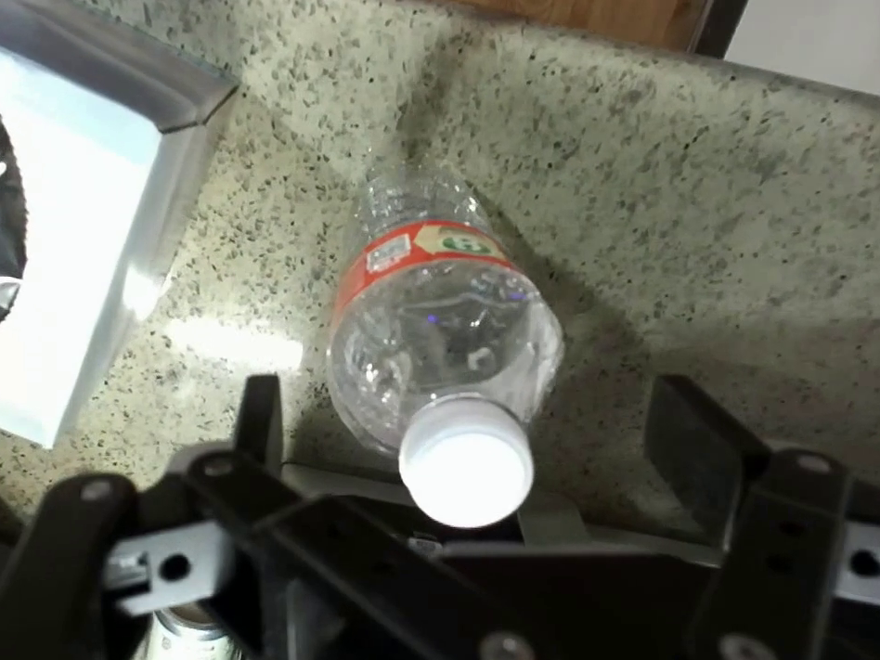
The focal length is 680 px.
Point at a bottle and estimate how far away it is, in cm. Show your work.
Position in the image: (444, 351)
Opposite edges: (331, 320), (554, 373)
Apparent span = sqrt((554 - 331)^2 + (373 - 320)^2) = 229 px
Physical span ≈ 7.0 cm
Distance = focal length * physical span / apparent span = 680 * 7.0 / 229 = 20.8 cm
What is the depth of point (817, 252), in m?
0.324
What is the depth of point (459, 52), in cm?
30.4
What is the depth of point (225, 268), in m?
0.353
